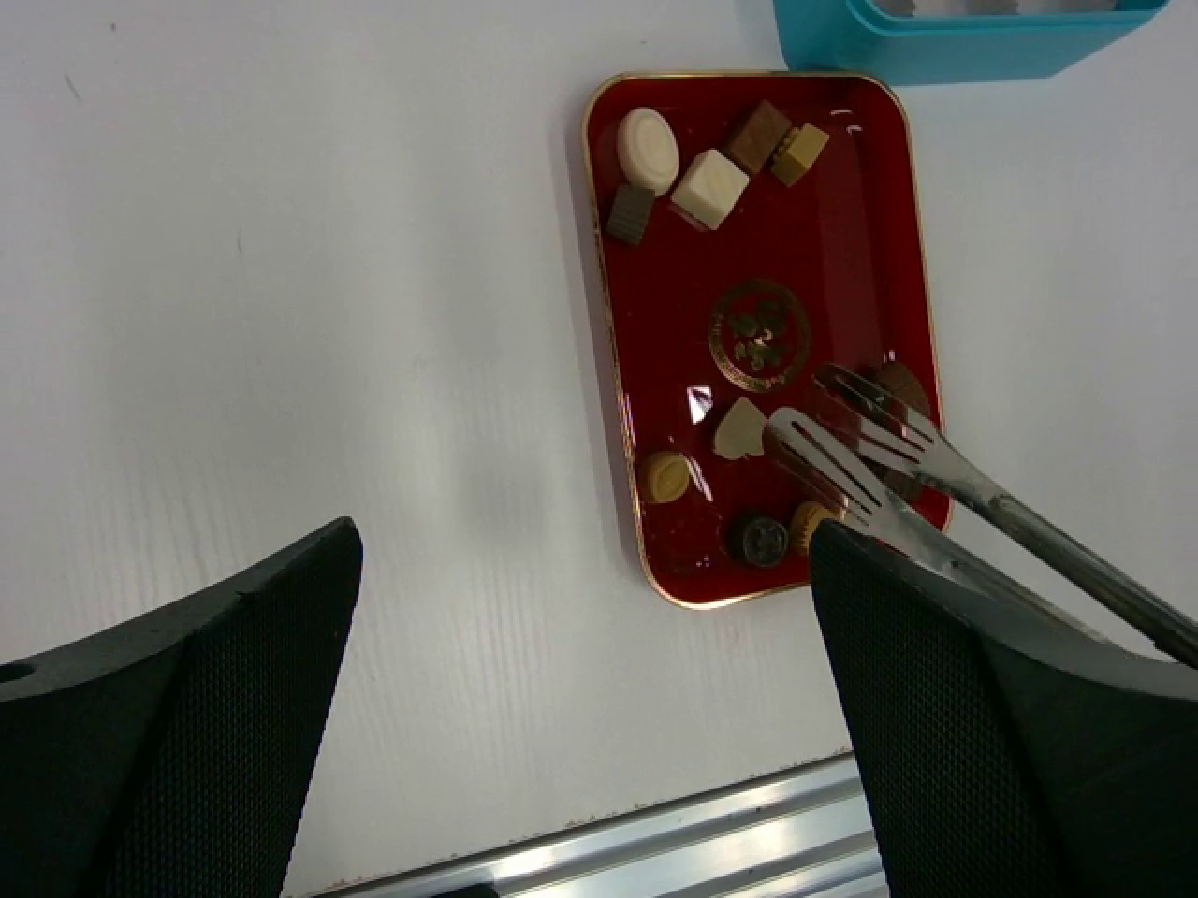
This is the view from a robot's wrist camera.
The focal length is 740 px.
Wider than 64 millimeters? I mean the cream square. No.
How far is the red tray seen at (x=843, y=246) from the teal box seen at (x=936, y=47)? About 97 millimeters.
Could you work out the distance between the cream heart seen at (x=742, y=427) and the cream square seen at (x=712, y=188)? About 110 millimeters.
